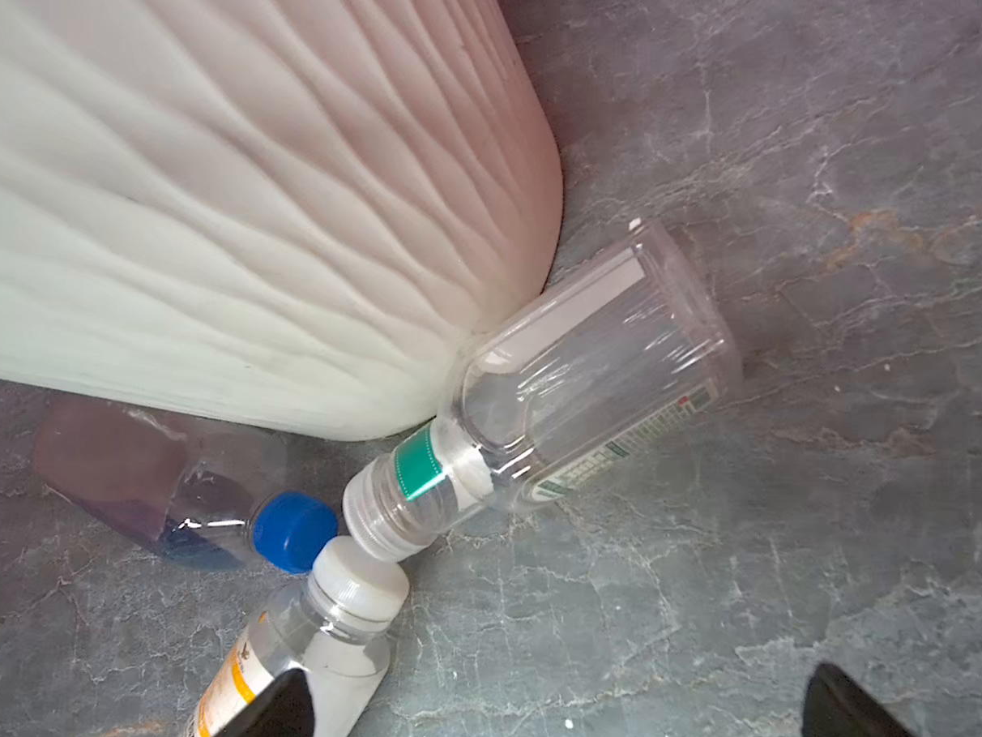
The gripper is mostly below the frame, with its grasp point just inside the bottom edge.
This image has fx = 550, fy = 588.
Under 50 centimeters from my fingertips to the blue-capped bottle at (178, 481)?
yep
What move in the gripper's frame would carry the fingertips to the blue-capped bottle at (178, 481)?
left: 16.1 centimeters; down: 5.5 centimeters; forward: 13.7 centimeters
